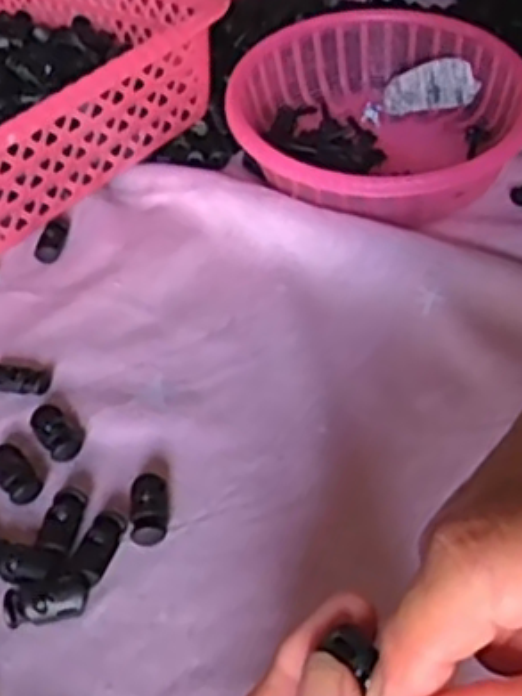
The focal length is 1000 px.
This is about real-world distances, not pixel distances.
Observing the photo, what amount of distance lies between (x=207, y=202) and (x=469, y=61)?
17.8cm

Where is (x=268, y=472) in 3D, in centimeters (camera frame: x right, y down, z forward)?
(0.3, 4.9, 41.0)

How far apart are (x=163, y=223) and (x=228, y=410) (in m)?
0.145

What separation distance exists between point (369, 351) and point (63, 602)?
0.550ft

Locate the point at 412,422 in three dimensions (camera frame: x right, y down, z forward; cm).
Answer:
(6.3, 3.1, 42.1)

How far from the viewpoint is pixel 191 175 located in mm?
550

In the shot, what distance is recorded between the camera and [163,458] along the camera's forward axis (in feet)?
1.372

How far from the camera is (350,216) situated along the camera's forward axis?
499mm

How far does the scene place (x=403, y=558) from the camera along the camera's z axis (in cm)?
37.8

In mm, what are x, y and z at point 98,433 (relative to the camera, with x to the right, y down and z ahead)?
(-68, 35, 432)

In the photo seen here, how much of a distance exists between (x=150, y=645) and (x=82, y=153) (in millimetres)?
261

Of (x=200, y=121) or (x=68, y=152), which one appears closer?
(x=68, y=152)

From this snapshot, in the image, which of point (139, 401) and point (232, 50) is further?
point (232, 50)

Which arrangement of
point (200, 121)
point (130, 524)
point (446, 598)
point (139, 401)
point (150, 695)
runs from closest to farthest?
point (446, 598) → point (150, 695) → point (130, 524) → point (139, 401) → point (200, 121)

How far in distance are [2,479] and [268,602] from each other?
0.122m

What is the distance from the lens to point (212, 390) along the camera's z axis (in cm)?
44.9

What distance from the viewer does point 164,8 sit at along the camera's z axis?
1.868 feet

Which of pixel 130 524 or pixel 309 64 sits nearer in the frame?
pixel 130 524

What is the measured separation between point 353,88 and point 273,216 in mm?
140

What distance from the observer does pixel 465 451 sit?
0.407 meters

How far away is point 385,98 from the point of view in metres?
0.586

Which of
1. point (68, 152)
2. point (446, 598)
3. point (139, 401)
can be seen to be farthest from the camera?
point (68, 152)

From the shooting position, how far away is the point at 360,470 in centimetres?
40.4
